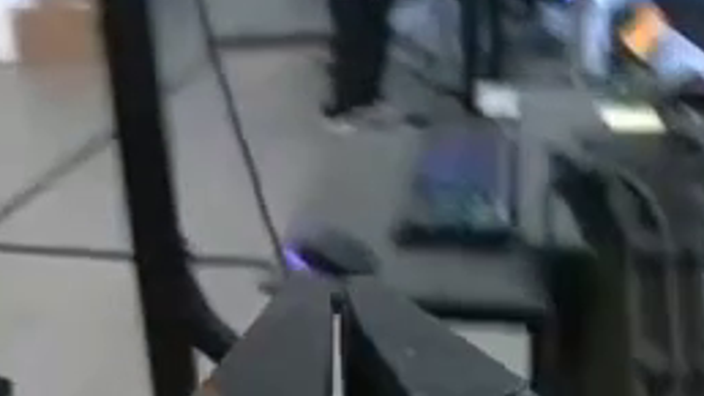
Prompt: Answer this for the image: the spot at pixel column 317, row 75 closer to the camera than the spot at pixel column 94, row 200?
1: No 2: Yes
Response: 1

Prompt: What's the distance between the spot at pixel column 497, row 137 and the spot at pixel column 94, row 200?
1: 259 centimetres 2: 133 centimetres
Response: 1

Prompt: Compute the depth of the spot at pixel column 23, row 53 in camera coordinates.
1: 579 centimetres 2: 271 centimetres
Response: 1

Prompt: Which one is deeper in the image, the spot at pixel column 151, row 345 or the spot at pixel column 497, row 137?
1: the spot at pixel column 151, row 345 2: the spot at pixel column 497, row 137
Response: 2

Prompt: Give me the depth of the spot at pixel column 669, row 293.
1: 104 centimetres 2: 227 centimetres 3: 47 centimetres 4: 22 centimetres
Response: 3

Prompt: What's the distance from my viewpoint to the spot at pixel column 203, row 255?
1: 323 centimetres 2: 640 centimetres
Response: 1

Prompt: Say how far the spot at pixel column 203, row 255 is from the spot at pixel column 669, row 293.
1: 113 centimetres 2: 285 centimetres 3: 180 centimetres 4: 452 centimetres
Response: 2

